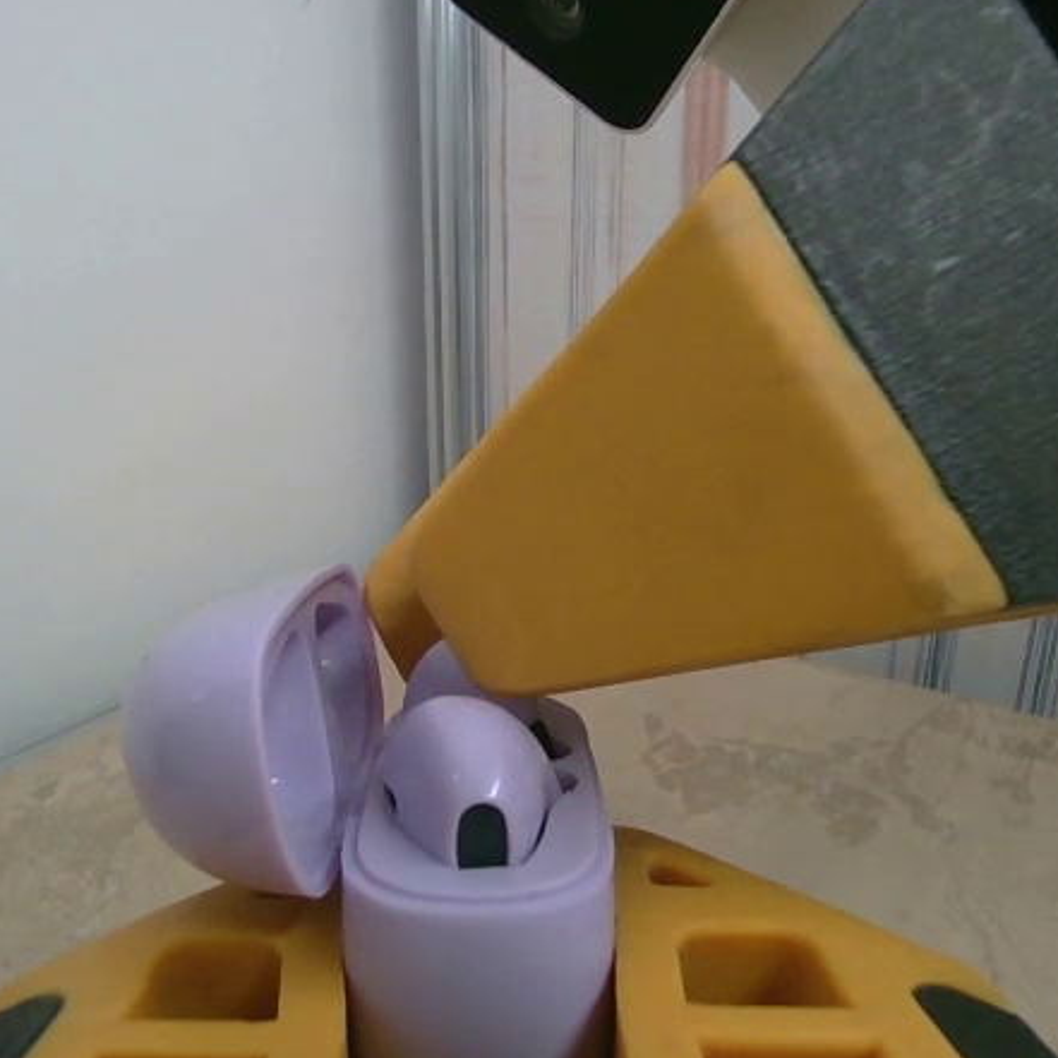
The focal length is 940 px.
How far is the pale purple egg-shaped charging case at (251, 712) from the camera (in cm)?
7.2
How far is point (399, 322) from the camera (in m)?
0.98
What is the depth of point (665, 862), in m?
0.08
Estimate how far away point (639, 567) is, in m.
0.07
